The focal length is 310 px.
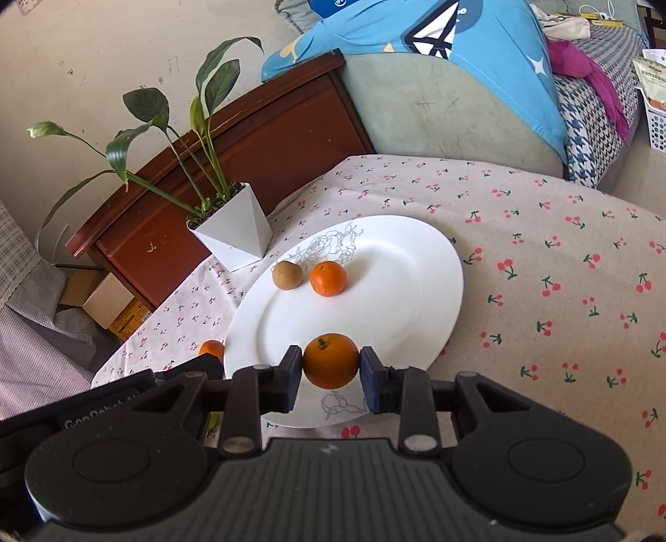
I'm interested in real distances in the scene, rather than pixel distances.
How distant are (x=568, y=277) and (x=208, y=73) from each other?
0.383 m

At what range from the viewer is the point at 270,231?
0.407 metres

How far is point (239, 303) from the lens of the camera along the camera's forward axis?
32.0cm

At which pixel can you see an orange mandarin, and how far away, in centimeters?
[330,360], 12.8 centimeters

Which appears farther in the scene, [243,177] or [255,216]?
[243,177]

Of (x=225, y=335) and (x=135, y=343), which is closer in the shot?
(x=225, y=335)

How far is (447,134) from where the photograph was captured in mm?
356

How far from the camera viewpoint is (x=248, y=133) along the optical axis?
39.7cm

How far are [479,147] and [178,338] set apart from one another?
43.8cm

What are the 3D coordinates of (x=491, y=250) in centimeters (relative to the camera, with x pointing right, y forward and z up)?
(12.4, 21.2, 2.3)

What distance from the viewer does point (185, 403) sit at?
69mm

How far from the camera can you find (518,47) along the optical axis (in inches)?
7.59

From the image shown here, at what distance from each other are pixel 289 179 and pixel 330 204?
0.340 ft

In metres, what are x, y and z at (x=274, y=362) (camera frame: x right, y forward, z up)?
(-0.042, 0.235, -0.063)

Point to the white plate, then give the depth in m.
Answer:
(396,300), 0.221 m

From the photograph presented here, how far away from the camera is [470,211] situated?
0.251 m

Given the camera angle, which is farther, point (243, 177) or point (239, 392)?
point (243, 177)

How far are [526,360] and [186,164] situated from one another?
1.401 ft

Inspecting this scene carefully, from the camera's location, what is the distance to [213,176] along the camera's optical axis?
1.308ft
